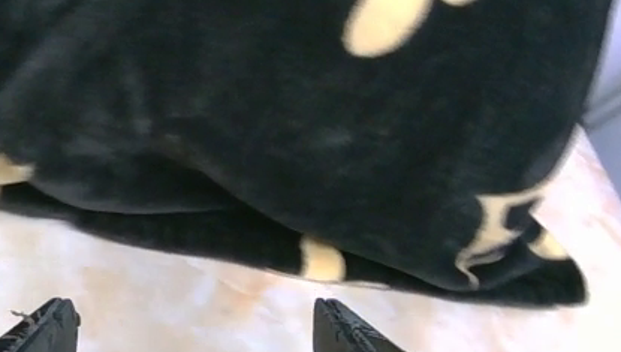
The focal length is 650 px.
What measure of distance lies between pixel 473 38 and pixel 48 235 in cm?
25.1

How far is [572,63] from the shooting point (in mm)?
426

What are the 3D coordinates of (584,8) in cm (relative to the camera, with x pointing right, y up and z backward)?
(15.5, 9.6, -41.7)

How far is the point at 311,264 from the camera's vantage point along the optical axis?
0.434m

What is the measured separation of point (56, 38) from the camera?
236 mm

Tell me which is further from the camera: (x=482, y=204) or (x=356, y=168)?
(x=482, y=204)

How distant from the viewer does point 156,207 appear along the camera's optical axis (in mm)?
363

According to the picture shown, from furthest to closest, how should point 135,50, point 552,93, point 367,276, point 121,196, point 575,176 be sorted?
point 575,176, point 367,276, point 552,93, point 121,196, point 135,50

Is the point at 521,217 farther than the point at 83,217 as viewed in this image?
Yes

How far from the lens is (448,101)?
381 mm

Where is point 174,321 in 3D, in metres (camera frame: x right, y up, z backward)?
(-0.078, -0.083, -0.360)

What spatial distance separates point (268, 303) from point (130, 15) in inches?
8.64

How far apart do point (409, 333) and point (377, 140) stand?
0.542 ft

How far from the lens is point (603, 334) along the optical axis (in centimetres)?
62.5

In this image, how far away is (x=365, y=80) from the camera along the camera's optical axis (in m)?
0.343

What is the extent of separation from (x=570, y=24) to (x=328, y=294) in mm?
217

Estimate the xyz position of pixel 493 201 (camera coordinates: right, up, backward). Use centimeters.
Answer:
(11.6, -1.8, -44.8)

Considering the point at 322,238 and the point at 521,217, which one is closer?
the point at 322,238

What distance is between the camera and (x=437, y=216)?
43.9 centimetres

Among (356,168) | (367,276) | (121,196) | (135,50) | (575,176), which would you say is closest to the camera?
(135,50)

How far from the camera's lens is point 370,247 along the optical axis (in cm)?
44.6

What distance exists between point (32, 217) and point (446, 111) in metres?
0.239

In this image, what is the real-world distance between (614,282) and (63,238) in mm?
556
